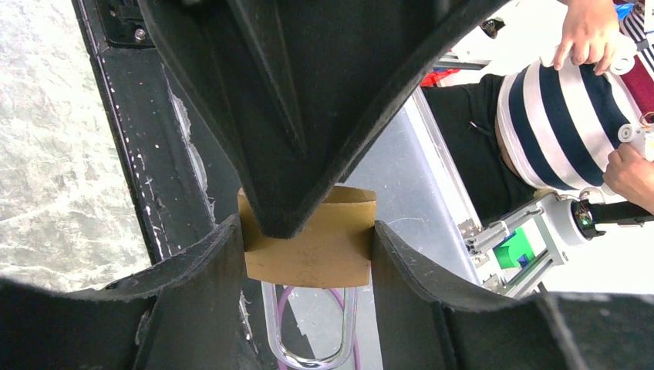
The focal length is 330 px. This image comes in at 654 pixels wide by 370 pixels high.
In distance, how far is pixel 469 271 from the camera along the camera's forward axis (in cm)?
61.9

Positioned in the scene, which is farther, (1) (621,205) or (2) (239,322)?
(1) (621,205)

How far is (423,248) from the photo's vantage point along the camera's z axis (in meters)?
0.566

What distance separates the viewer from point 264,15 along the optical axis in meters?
0.071

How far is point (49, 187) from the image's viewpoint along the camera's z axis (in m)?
0.312

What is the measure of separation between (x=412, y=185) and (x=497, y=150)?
0.448 metres

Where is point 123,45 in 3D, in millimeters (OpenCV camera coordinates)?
(-240, -167, 390)

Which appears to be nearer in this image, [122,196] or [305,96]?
[305,96]

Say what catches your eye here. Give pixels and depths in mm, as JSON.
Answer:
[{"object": "brass padlock", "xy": [308, 250], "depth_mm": 138}]

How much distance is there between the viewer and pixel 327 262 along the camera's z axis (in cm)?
14.0

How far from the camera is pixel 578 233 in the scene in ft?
2.405

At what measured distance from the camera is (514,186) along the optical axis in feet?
2.988

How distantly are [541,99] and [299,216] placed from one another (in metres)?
0.866

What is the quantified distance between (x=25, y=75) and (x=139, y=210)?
0.174 meters

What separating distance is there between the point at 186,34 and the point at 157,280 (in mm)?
58

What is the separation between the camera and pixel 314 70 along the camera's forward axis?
3.03 inches

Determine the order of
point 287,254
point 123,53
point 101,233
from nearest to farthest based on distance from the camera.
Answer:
1. point 287,254
2. point 101,233
3. point 123,53

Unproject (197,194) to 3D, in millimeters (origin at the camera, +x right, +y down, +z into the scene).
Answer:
(-149, 9, 385)
